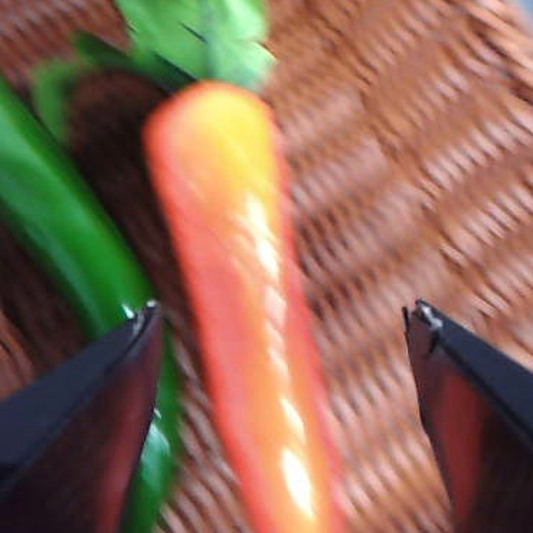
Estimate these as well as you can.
Relative to the gripper, how far over to the left or right is the wicker basket near (464, 236)?
[A] 0.056m right [B] 0.056m left
Answer: A
What's the remaining forward stroke to the green pepper near (5, 177)?
[A] 0.064m [B] 0.045m
Answer: A
How far away from the fingertips is the carrot near (241, 294)?
[A] 0.020m [B] 0.088m [C] 0.054m [D] 0.033m
Answer: C
What move in the plane normal to the approach direction makes the tool tip face the green pepper near (5, 177) head-on?
[A] 0.078m left; 0.012m up [B] 0.078m right; 0.012m up
Answer: A
Along the gripper's pointing direction, would the wicker basket near (464, 236) lie beyond a 0.2m advance?
[A] No [B] Yes
Answer: A
